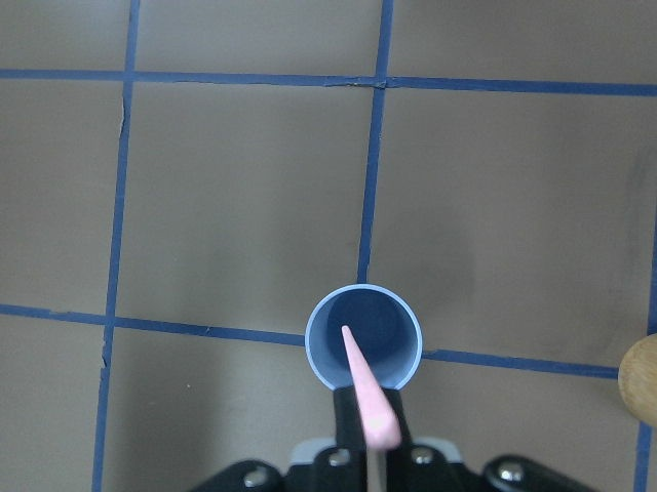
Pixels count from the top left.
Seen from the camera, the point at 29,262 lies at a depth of 476 mm.
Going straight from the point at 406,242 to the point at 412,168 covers 65 mm.
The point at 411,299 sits 420 mm from the camera.
